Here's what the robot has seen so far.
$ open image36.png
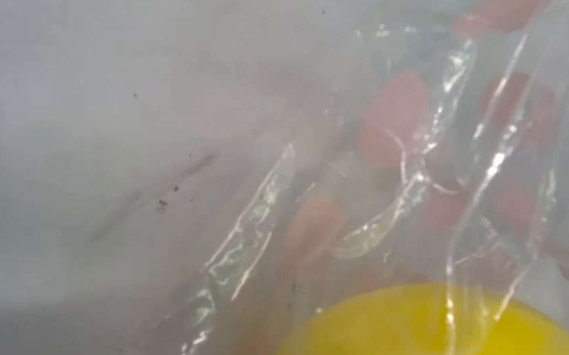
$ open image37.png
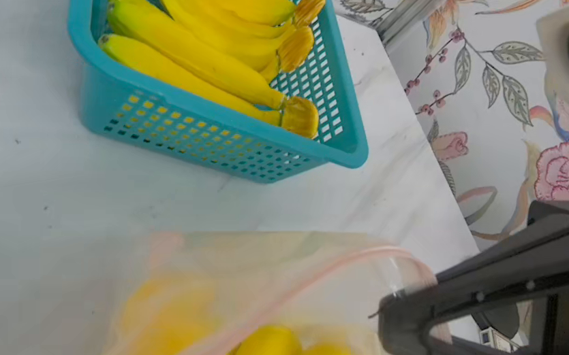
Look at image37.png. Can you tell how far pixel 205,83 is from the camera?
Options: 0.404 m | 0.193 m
0.404 m
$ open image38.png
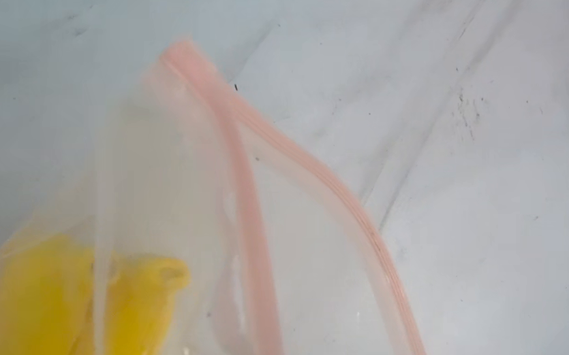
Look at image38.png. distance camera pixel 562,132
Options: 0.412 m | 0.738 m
0.412 m
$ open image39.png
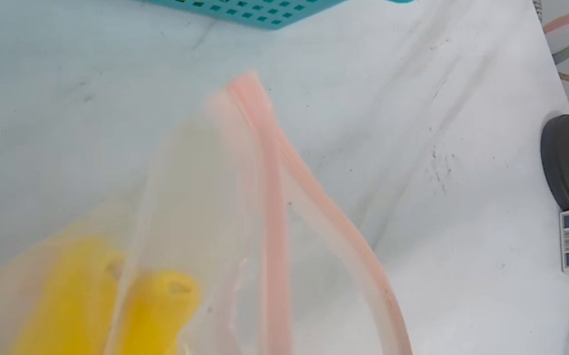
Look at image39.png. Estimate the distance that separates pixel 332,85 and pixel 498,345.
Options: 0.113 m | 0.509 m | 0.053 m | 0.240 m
0.240 m
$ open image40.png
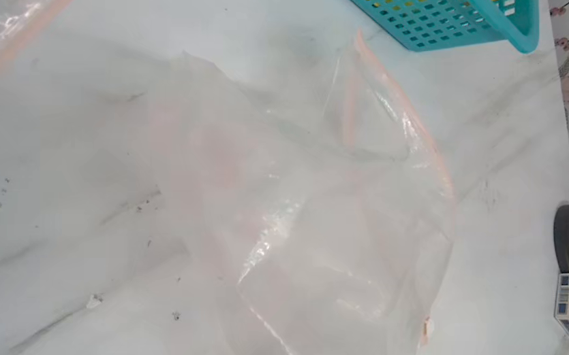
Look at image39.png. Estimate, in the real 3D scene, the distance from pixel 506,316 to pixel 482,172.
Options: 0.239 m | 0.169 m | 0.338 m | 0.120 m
0.120 m
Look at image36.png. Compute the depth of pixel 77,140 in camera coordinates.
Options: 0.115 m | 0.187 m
0.115 m
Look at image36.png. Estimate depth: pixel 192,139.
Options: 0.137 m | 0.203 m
0.137 m
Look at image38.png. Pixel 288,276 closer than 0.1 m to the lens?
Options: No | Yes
No
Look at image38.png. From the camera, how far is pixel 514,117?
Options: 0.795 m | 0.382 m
0.382 m
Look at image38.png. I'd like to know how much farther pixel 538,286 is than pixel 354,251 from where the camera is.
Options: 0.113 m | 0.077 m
0.077 m
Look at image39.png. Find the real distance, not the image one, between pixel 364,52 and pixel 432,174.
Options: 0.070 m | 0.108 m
0.108 m
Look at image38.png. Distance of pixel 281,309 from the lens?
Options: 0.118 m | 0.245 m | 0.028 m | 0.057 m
0.245 m
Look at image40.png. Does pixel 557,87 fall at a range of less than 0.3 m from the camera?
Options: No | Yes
No
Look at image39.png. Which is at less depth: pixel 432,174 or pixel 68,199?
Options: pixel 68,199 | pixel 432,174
pixel 68,199
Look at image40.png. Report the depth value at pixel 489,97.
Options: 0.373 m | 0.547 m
0.547 m
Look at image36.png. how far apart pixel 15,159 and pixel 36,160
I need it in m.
0.004 m.
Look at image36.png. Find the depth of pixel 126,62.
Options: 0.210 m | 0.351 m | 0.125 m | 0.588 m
0.125 m
